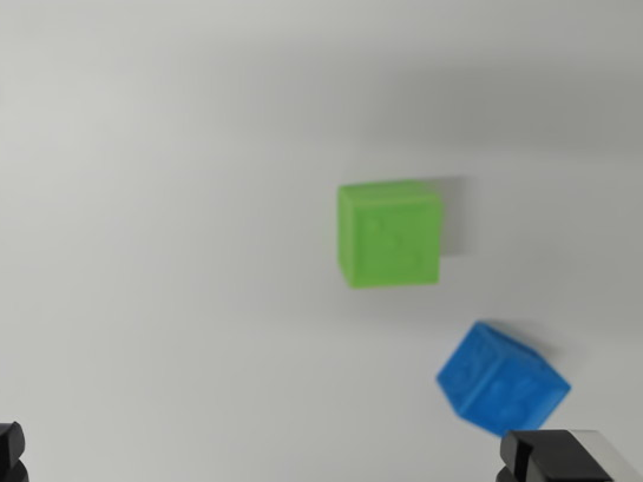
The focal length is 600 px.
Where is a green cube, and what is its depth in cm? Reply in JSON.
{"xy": [389, 220], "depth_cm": 35.7}
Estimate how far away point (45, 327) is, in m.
0.429
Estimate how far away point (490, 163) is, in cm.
39.9
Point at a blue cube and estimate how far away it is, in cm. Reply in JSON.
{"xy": [499, 385], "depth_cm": 39.7}
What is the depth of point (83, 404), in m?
0.450
